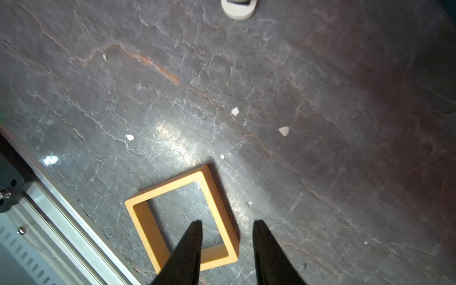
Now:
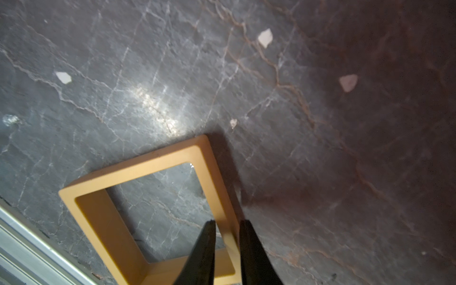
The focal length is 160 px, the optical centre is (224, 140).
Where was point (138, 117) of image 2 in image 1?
[168, 156]
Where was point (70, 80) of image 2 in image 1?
[133, 138]
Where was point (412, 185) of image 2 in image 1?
[340, 191]
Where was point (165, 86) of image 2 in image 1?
[183, 139]
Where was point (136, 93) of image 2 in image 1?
[168, 143]
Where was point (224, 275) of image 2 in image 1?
[221, 257]
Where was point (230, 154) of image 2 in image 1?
[222, 175]
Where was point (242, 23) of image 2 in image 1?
[222, 105]
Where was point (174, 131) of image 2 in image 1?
[189, 163]
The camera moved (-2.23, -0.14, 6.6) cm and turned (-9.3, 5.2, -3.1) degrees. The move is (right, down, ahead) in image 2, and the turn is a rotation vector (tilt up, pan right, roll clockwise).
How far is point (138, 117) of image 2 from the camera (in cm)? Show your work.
Same point in image 1: (168, 156)
Lens distortion: small
Without the rotation = (168, 156) rotated by (9.3, -5.2, 3.1) degrees = (151, 127)
Shift in x = 151 - 138 = 13 px
Pixels from centre = 151 - 224 = -73 px
Depth = (focal length * move right - pixels from centre * move ahead) / shift = (160 * (-2.23) - (-73) * 6.6) / 13 = (-356.8 - (-481.8)) / 13 = 125 / 13 = 9.6 cm
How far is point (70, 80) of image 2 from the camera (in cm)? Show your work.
Same point in image 1: (133, 138)
Lens distortion: small
Without the rotation = (133, 138) rotated by (9.3, -5.2, 3.1) degrees = (112, 105)
Shift in x = 112 - 70 = 42 px
Pixels from centre = 112 - 224 = -112 px
Depth = (focal length * move right - pixels from centre * move ahead) / shift = (160 * (-2.23) - (-112) * 6.6) / 42 = (-356.8 - (-739.2)) / 42 = 382.4 / 42 = 9.1 cm
